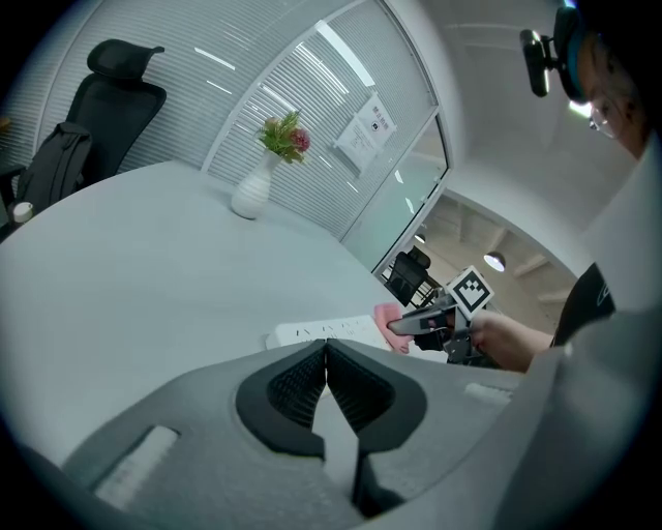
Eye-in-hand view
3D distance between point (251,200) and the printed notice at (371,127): 103.1 centimeters.
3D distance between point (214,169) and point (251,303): 80.5 centimeters.
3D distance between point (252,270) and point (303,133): 39.8 centimeters.
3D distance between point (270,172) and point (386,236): 175.1 centimeters.
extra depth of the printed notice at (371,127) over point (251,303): 66.9 centimeters.
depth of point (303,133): 36.1 centimeters.
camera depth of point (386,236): 191.0 centimeters.
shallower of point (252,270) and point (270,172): Point (252,270).
